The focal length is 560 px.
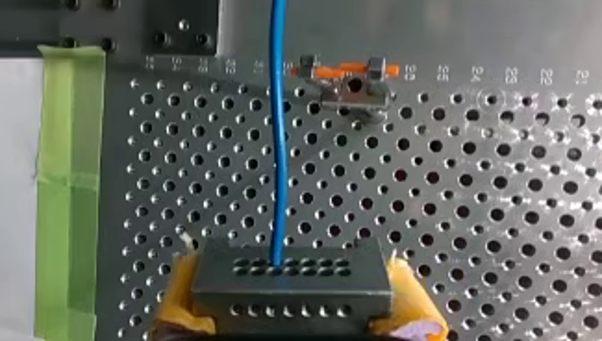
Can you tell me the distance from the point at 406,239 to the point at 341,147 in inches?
2.90

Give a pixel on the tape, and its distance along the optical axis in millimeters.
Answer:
(63, 173), 409 millimeters

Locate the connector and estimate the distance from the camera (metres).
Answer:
(291,284), 0.114 metres

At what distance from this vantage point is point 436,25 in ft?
1.17

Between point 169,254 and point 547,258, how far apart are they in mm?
250

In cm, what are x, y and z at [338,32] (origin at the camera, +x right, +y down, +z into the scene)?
(2.4, -9.0, 36.9)

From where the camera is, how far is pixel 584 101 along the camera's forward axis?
0.34 m

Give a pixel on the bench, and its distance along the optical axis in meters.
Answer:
[538, 238], 0.348 meters

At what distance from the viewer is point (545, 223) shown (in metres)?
0.35

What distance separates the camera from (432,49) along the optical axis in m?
0.36

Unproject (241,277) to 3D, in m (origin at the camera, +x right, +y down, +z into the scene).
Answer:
(-0.013, 0.023, 0.117)

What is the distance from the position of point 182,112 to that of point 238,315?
0.964 ft

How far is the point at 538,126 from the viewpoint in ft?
1.14

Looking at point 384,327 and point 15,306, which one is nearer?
point 384,327

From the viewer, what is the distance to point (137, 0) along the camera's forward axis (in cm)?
39.4

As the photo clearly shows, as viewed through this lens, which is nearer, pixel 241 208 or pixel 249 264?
pixel 249 264

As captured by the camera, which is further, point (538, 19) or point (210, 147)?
point (210, 147)

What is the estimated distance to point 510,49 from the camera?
1.146 ft

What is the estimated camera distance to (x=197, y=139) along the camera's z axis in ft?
1.27

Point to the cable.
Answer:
(282, 145)

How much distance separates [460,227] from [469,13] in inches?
5.20
